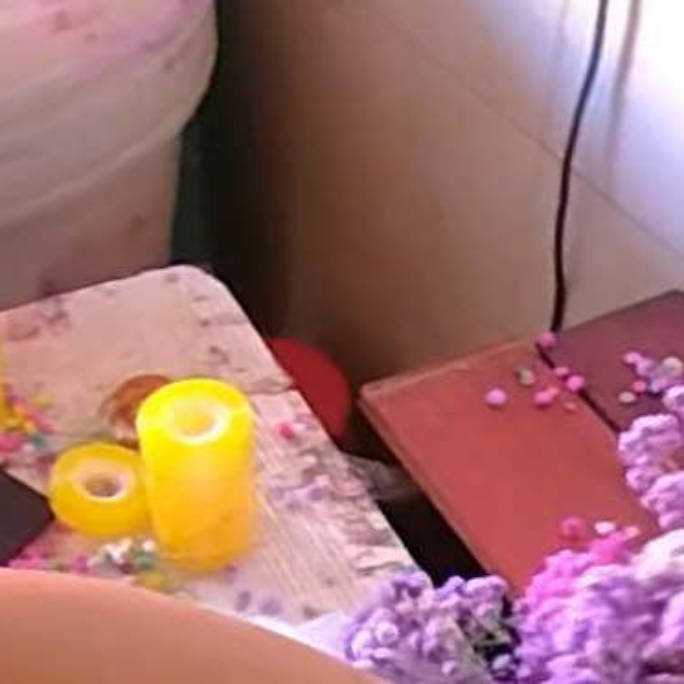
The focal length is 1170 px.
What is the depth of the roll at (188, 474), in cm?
63.5
